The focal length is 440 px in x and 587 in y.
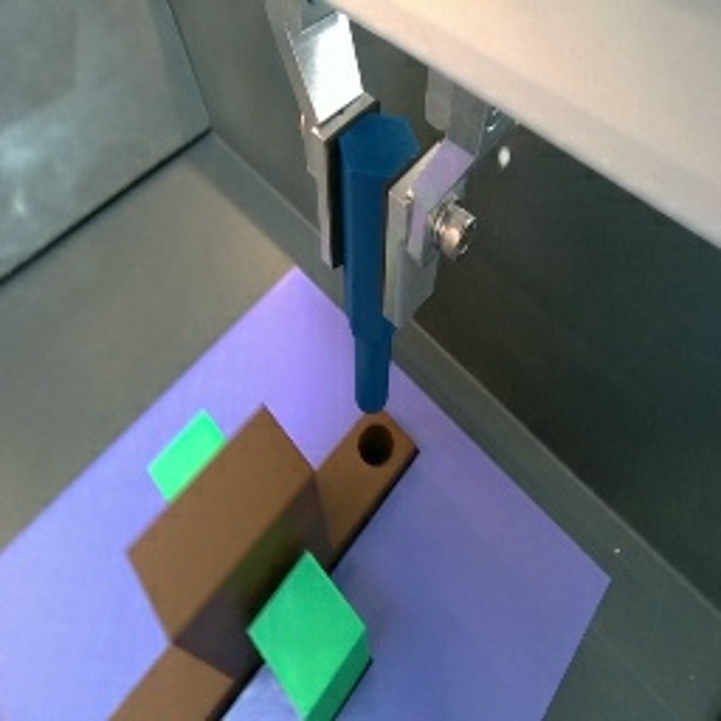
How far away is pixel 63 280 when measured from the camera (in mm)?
393

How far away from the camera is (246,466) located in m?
0.16

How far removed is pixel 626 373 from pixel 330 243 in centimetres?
18.9

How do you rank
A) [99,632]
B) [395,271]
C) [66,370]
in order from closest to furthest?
[395,271]
[99,632]
[66,370]

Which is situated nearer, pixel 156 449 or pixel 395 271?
pixel 395 271

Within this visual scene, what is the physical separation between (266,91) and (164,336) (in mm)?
179

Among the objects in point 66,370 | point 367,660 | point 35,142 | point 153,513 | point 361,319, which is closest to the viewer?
point 361,319

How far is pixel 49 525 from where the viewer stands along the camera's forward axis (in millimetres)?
236

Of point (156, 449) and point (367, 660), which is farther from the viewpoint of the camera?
point (156, 449)

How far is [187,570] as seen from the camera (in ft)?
0.47

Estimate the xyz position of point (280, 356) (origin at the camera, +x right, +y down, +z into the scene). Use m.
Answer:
(-0.045, -0.002, 0.275)

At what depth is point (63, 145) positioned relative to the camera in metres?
0.41

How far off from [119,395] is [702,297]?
14.61 inches

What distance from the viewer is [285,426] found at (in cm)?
25.4

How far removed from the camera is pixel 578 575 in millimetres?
209

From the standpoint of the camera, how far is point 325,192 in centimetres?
14.0

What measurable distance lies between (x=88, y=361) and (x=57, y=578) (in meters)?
0.16

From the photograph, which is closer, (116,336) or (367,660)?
(367,660)

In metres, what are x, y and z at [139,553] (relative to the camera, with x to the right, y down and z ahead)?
(-0.071, 0.048, 0.145)

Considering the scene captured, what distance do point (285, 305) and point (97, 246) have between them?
23.3 centimetres

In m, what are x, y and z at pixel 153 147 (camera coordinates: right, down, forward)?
(-0.204, -0.164, 0.448)

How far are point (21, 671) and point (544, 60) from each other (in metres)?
0.27

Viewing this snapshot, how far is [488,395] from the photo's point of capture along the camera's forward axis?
0.32 m
